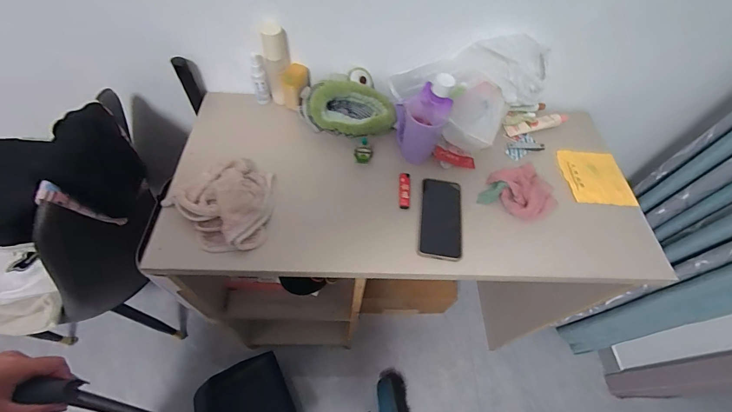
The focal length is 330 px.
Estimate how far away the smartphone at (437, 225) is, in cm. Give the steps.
Opposite edges: (442, 180), (438, 259)
Real size across the view ≈ 14.2 cm
Apparent size = √((442 - 438)² + (259 - 180)²) = 79 px
Depth = focal length · real size / apparent size = 330 · 14.2 / 79 = 59.3 cm
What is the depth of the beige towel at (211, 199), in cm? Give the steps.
Opposite edges: (161, 203), (272, 203)
Real size across the view ≈ 19.1 cm
Apparent size = 272 - 161 = 111 px
Depth = focal length · real size / apparent size = 330 · 19.1 / 111 = 56.8 cm
